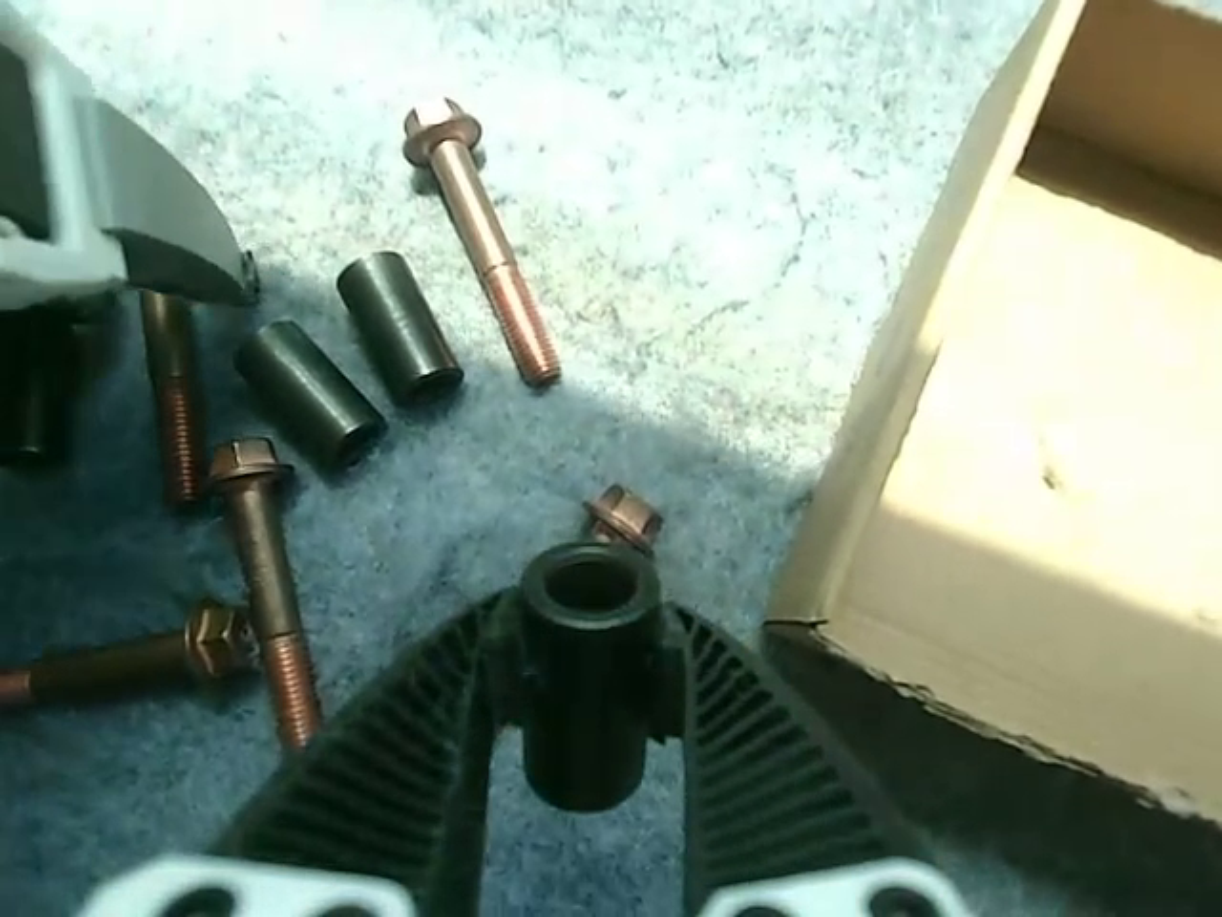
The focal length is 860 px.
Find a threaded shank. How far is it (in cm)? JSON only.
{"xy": [531, 348], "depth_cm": 20.8}
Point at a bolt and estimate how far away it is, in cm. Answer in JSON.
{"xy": [443, 134], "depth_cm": 21.2}
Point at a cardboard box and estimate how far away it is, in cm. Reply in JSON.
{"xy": [1007, 549], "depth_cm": 20.4}
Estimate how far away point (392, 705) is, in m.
0.096
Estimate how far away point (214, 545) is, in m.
0.203
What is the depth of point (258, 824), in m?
0.078
